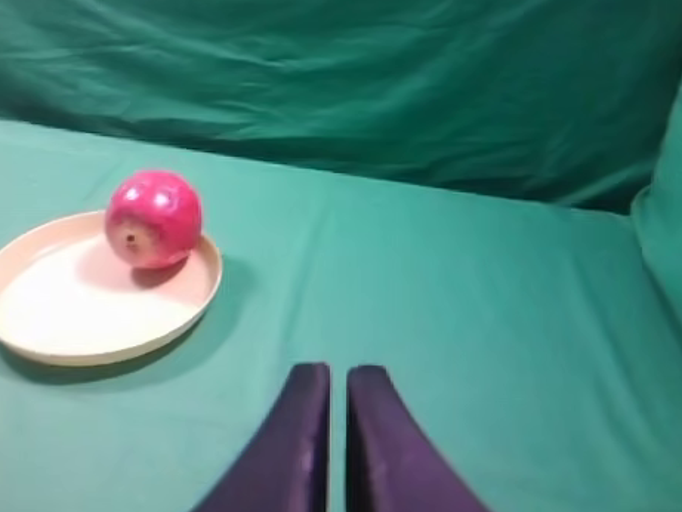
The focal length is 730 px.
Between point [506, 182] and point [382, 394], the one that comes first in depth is point [382, 394].
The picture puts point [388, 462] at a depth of 8.8 centimeters.
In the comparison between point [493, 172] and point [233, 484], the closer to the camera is point [233, 484].
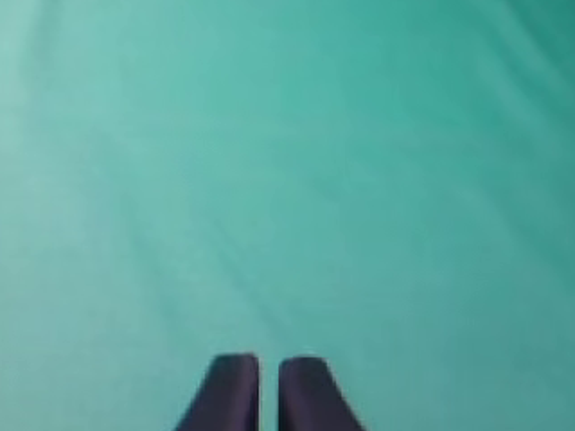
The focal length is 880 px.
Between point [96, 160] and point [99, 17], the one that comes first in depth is point [96, 160].
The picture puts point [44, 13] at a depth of 45.9 centimeters.
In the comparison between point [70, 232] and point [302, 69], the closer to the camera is point [70, 232].
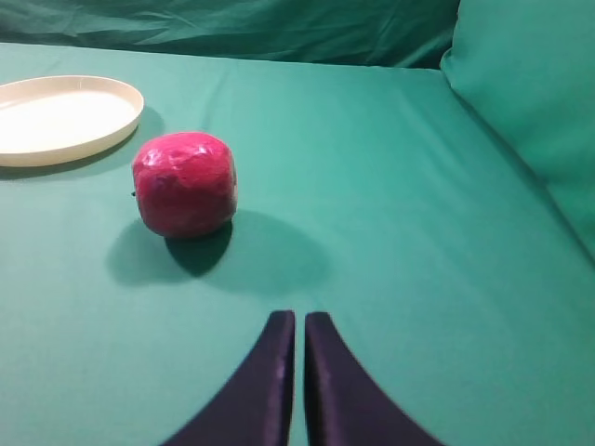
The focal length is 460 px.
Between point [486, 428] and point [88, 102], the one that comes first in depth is point [486, 428].
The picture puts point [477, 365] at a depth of 28.8 centimeters.
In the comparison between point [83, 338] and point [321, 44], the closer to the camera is point [83, 338].
